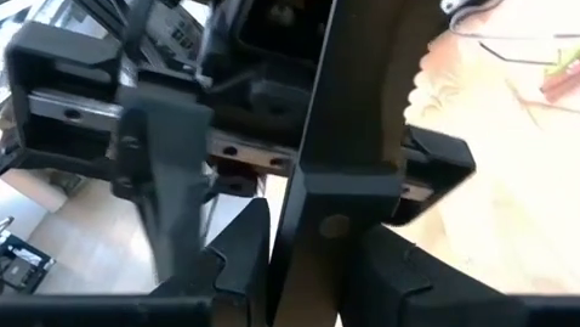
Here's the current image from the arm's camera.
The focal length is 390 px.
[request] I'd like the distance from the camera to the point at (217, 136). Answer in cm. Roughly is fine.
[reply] about 15 centimeters
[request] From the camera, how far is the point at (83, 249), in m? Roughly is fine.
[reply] about 4.98 meters
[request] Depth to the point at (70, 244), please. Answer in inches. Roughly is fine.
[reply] about 202 inches
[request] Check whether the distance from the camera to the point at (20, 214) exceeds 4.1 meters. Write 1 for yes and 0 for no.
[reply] 1
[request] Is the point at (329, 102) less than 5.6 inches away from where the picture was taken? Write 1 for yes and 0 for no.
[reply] 1
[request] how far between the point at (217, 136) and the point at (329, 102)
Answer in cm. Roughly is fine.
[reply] about 9 centimeters
